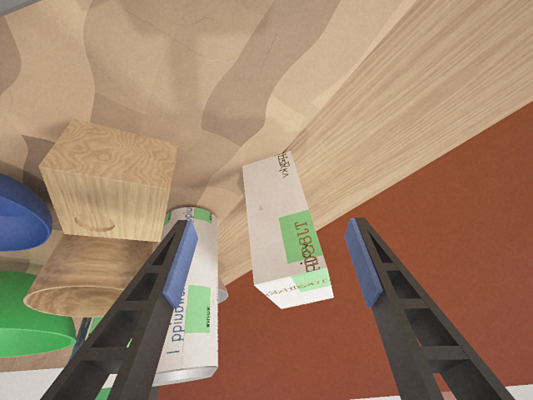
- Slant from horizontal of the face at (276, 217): 90°
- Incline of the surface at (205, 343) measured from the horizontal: 90°
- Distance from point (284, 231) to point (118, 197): 4.0 in
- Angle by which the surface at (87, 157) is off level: 90°
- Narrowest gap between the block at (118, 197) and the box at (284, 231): 2.0 in
